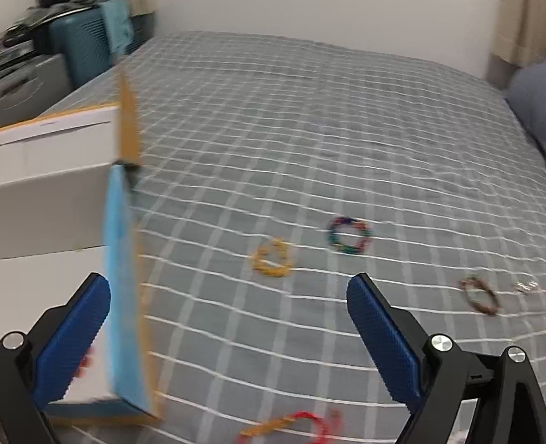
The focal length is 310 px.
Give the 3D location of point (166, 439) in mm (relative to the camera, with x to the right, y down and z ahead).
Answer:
(-82, 191, 204)

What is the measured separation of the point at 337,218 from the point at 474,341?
25.2 centimetres

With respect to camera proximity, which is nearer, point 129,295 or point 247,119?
point 129,295

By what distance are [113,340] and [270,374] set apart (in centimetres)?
15.9

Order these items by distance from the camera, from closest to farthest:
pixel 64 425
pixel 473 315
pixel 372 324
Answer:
pixel 372 324
pixel 64 425
pixel 473 315

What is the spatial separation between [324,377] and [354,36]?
1.146 m

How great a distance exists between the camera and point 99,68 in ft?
2.843

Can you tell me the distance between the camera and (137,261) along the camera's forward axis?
0.301 meters

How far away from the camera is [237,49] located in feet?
3.136

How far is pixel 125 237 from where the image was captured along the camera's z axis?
0.842 ft

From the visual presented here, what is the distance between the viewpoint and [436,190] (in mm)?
503

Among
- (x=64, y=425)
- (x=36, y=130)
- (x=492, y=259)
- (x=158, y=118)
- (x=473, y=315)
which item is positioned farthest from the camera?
(x=158, y=118)

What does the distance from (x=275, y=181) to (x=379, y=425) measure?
0.368 m

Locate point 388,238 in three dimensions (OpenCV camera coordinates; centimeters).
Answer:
(16.0, 2.5, 40.2)

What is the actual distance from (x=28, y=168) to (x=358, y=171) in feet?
1.957

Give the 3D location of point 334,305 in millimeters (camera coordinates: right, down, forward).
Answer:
(68, 90, 320)

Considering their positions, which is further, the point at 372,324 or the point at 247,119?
the point at 247,119

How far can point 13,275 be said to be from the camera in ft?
0.938

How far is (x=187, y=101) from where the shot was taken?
0.709 meters

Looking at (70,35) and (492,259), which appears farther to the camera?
(70,35)

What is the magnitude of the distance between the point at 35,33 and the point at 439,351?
118.3 cm

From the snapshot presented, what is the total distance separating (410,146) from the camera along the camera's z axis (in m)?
0.618

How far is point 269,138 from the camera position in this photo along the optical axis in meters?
0.589
